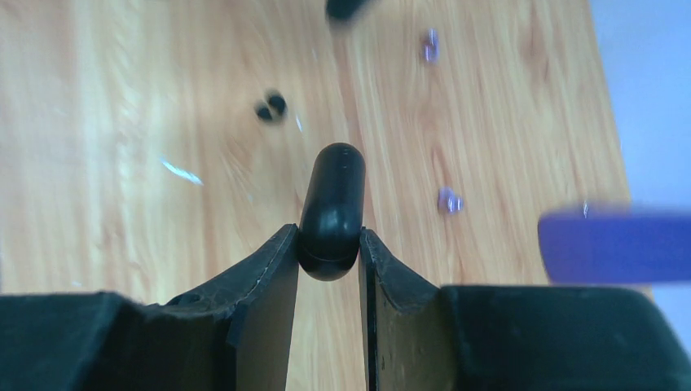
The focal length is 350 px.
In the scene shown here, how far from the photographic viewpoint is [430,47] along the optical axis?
0.385 m

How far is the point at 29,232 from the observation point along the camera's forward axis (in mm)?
225

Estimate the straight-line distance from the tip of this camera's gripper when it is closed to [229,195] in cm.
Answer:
15.6

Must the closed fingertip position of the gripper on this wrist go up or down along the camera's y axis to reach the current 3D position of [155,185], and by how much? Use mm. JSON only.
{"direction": "up", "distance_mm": 24}

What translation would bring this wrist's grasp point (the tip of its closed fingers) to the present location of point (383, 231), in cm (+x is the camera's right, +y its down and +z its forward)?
(4.5, 1.8, 18.2)

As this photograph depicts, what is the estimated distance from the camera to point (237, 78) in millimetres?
295

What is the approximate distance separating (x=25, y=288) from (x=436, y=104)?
378mm

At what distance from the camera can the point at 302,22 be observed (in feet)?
1.075

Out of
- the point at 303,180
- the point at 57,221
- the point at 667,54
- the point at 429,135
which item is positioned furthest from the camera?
the point at 667,54

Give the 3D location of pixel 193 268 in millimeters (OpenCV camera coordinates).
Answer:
(-111, 56, 261)

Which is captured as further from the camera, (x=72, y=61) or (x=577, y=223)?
(x=577, y=223)

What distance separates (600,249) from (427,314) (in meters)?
0.428

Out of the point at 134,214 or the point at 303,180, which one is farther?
the point at 303,180

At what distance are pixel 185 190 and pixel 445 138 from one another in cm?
26.4

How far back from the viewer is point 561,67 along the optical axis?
0.481 m

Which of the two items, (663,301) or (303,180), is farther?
(663,301)

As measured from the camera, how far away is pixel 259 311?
7.3cm

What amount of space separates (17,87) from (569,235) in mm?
512

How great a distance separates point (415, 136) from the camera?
0.363m

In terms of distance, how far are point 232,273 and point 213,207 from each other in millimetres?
194

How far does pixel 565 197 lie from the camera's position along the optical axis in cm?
44.6

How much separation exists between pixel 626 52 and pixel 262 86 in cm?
52.6

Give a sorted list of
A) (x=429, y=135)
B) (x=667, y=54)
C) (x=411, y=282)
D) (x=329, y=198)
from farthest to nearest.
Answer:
(x=667, y=54) → (x=429, y=135) → (x=329, y=198) → (x=411, y=282)

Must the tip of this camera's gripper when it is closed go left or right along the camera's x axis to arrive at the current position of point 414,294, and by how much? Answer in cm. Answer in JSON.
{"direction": "right", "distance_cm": 2.2}

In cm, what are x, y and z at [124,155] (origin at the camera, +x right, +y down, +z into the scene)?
(-15.9, -2.8, 25.3)

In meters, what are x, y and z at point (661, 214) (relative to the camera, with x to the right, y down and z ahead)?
(0.304, 0.020, 0.330)

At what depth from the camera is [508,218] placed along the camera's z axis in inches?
15.78
